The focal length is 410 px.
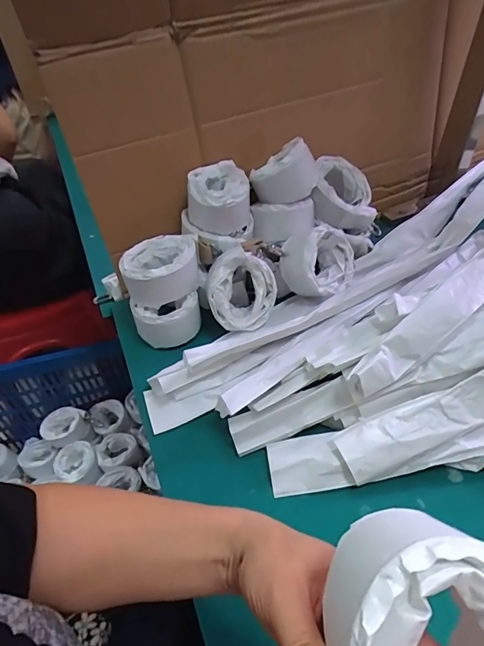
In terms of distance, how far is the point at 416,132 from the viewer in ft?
2.398

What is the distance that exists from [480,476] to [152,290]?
406 mm

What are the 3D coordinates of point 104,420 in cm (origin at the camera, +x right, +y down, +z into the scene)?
(-37.4, 26.4, 112.8)

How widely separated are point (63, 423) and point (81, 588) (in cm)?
85.9

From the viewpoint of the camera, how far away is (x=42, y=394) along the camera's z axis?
3.481 feet

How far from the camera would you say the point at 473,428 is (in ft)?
1.350

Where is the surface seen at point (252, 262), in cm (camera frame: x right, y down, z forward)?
(1.3, -7.4, 50.7)

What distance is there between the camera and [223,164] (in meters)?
0.572

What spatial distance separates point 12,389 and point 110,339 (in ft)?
0.854

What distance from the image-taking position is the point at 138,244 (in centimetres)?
53.6

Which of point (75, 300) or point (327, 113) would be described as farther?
point (75, 300)

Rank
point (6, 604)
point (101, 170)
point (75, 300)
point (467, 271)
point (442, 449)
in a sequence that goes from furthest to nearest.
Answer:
point (75, 300), point (101, 170), point (467, 271), point (442, 449), point (6, 604)

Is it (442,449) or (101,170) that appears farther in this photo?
(101,170)

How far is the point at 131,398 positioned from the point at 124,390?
0.200 feet

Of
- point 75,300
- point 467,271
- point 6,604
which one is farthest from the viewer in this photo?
point 75,300

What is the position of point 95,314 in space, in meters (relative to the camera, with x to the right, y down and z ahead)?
(-0.365, -0.021, 1.035)

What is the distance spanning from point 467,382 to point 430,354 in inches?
1.73

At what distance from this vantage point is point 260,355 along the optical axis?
1.640ft

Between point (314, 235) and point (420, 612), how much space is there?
0.422 meters

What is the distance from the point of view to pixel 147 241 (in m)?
0.542

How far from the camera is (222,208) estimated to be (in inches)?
20.37

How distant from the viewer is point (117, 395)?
1145 millimetres

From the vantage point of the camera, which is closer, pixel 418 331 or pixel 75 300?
pixel 418 331
